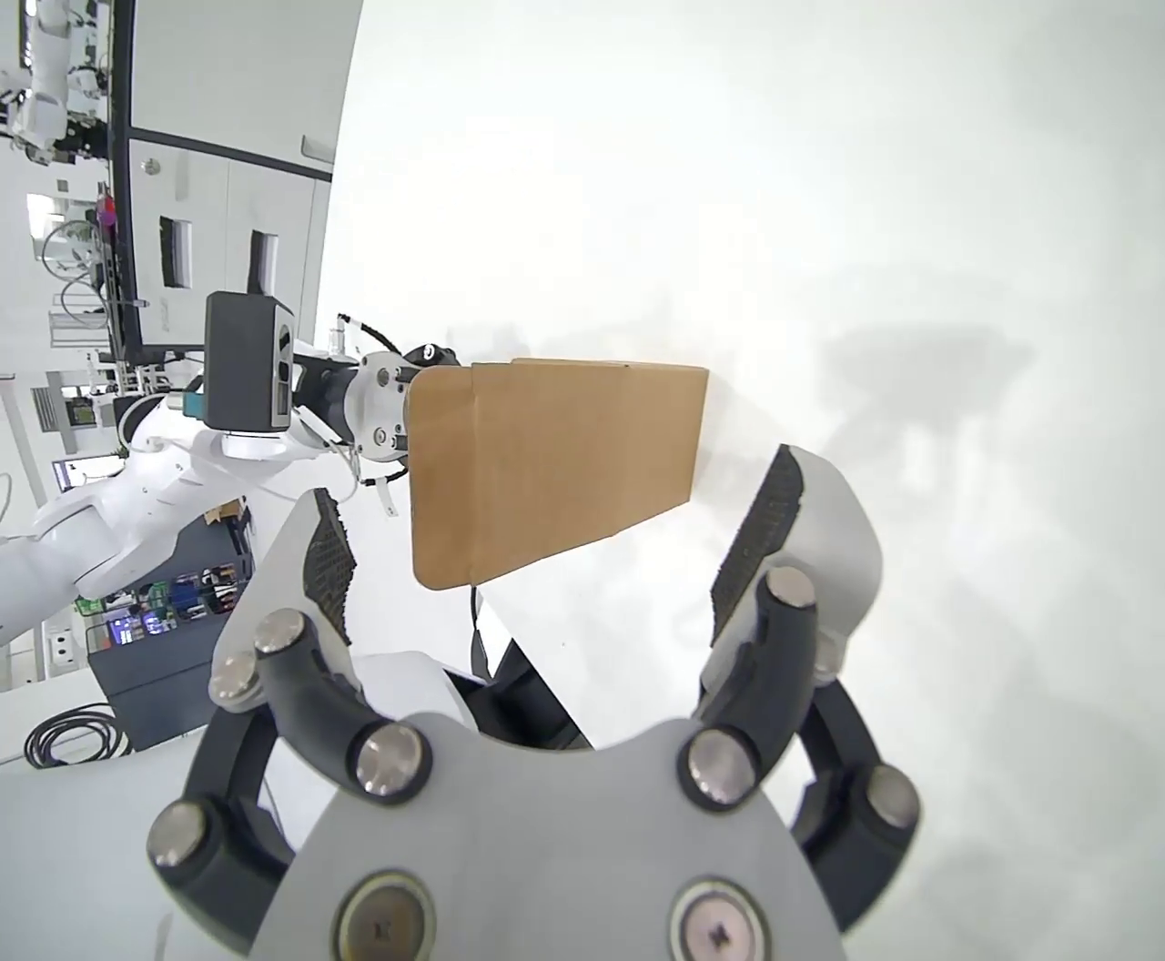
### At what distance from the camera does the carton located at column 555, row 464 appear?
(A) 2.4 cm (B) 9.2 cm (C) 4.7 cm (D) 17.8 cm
D

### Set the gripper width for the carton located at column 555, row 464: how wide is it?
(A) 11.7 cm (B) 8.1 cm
B

